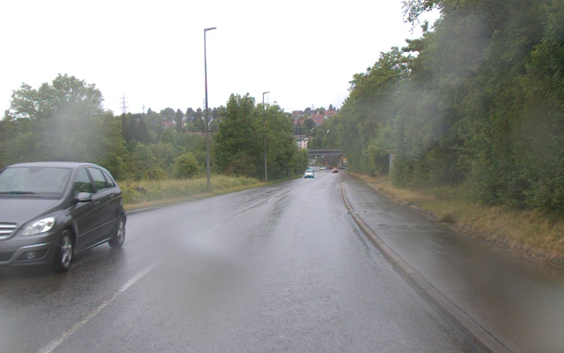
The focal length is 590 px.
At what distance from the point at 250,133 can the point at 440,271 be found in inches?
2336

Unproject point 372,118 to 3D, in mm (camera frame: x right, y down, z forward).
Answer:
(9076, -5513, 59436)

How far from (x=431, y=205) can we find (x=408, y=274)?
11.8m

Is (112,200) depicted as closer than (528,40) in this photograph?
Yes

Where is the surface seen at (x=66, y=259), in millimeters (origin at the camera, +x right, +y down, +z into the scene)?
(-3381, 1236, 9179)

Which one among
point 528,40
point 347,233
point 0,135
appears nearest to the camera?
point 528,40

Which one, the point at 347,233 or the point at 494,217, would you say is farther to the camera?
the point at 347,233

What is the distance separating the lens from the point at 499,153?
43.9ft

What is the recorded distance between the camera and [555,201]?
10606 mm

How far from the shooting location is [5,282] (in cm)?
844

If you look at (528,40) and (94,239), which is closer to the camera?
(94,239)

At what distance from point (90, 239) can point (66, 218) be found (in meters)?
0.83

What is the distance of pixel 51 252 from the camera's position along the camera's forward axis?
8.66 meters

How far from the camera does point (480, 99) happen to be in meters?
14.8

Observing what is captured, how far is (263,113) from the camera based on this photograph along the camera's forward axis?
76516 mm

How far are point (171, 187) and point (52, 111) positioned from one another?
112ft

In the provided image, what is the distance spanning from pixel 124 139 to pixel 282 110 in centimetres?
2291

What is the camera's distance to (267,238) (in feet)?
43.6

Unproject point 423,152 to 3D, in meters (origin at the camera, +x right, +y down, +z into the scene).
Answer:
(6.14, -0.99, 25.95)

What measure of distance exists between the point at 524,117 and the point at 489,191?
10.8ft

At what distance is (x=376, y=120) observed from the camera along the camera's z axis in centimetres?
5859

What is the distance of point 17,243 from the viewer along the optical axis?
8610 millimetres

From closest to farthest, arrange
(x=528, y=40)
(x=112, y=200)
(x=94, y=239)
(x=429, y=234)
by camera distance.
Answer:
(x=94, y=239) → (x=112, y=200) → (x=528, y=40) → (x=429, y=234)
